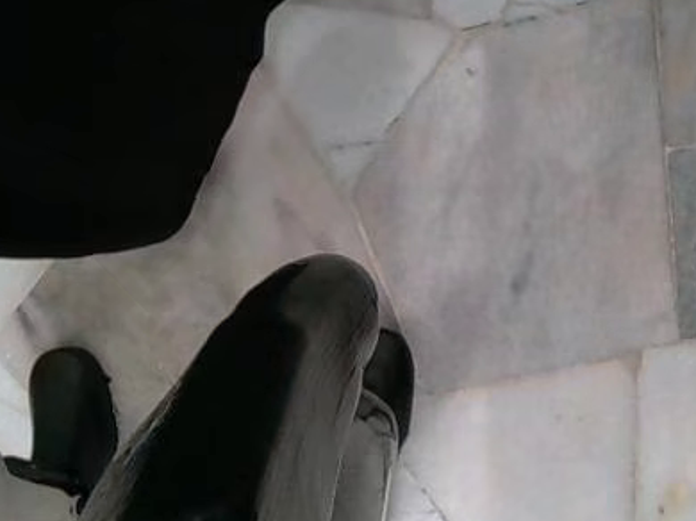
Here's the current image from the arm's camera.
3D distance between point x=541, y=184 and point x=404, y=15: 19.9cm
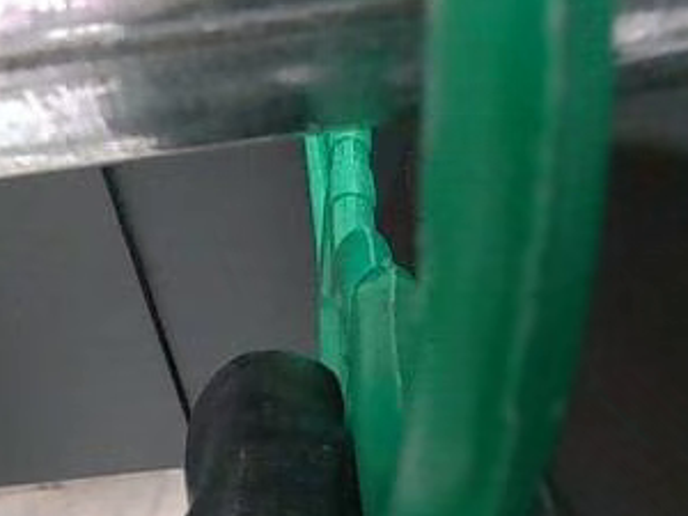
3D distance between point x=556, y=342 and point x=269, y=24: 3.6cm
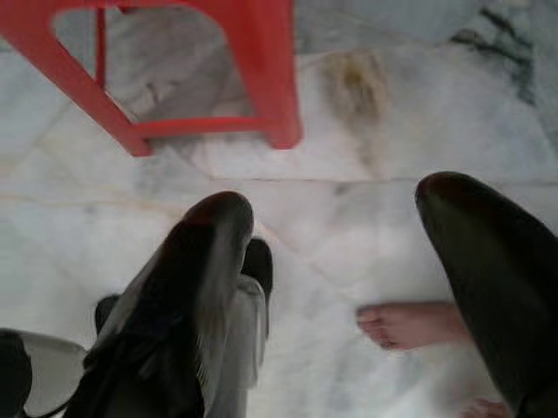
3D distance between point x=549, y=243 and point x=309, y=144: 61.8cm
